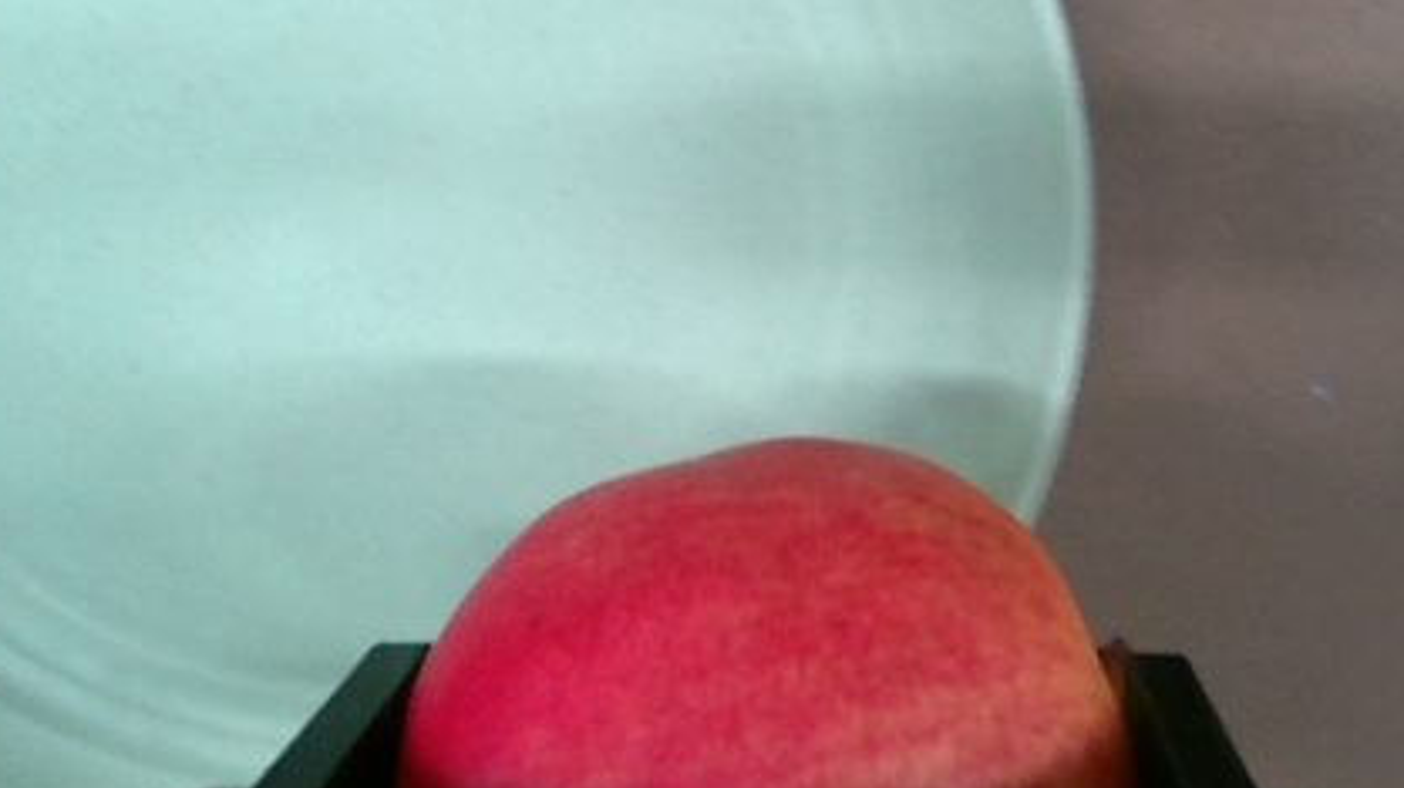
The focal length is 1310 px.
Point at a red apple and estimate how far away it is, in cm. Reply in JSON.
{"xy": [762, 732], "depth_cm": 11.4}
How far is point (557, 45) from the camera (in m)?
0.201
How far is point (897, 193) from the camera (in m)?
0.205
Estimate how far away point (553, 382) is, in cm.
21.0
